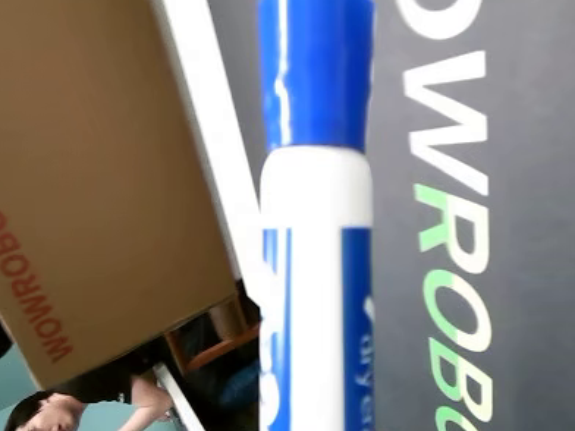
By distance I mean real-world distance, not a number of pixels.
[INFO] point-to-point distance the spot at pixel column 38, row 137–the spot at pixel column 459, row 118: 40.5 centimetres
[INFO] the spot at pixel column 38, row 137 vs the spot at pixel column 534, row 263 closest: the spot at pixel column 534, row 263
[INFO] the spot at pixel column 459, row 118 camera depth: 17.2 centimetres
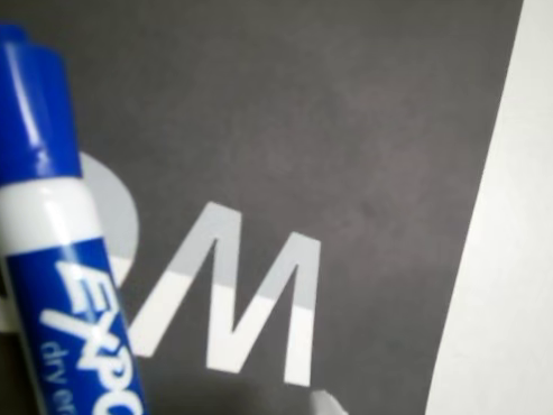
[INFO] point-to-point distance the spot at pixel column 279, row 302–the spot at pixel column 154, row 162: 4.6 centimetres
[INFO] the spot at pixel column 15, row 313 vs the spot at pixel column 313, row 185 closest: the spot at pixel column 15, row 313
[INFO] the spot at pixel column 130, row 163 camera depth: 8.7 centimetres
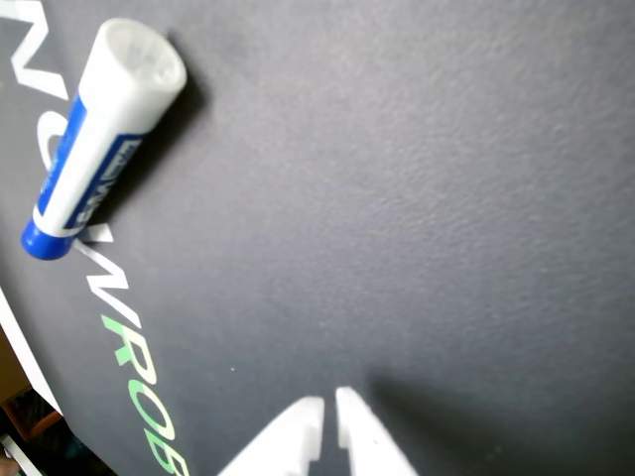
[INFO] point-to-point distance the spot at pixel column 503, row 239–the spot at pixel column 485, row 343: 2.3 centimetres
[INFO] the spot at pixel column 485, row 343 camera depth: 6.9 centimetres
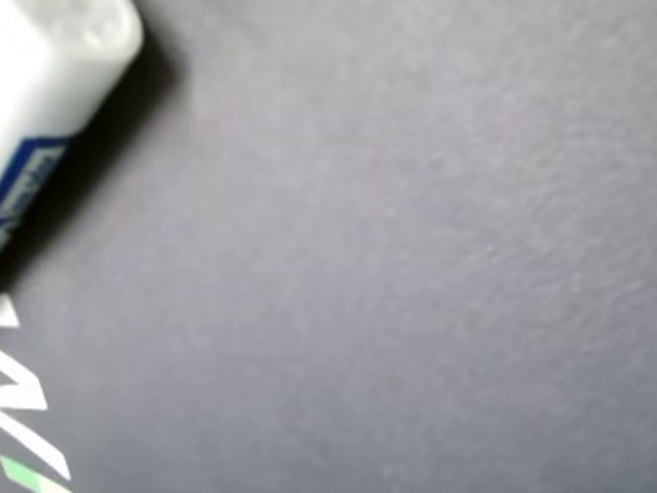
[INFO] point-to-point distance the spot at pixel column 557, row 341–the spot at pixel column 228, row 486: 7.4 centimetres
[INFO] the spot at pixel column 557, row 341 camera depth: 6.7 centimetres
